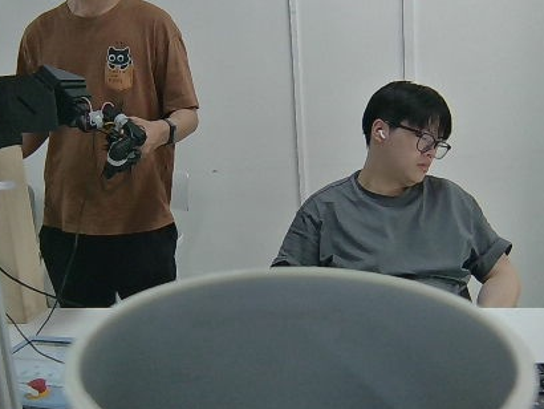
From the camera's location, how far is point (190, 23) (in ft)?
7.99

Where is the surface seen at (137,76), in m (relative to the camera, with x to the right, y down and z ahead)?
(-0.377, -0.359, 1.702)

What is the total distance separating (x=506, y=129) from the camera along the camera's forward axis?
7.809ft

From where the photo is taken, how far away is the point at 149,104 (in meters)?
1.74

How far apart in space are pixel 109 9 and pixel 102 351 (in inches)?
67.13

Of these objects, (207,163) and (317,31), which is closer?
(317,31)

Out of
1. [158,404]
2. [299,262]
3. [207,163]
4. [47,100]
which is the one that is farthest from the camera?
[207,163]

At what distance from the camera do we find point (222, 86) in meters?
2.48

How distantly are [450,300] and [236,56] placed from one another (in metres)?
2.40

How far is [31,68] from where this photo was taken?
1.76 meters

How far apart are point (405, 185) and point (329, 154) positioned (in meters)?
0.90

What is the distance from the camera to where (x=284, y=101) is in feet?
8.07

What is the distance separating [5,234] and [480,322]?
4.465 feet

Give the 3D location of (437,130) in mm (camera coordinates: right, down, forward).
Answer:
(408, -182, 1547)

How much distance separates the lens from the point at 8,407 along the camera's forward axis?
2.142 ft

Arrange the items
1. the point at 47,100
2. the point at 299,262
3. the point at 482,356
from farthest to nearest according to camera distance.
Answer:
the point at 299,262 > the point at 47,100 > the point at 482,356

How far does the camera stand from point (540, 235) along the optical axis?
8.039 ft

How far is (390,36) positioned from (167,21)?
969 millimetres

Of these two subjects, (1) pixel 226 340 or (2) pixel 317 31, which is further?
(2) pixel 317 31

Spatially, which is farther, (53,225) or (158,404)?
(53,225)

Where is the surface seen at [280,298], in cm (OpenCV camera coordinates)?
(0.2, 2.2, 14.4)

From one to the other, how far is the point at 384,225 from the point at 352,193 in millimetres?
125

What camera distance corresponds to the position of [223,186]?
2569mm
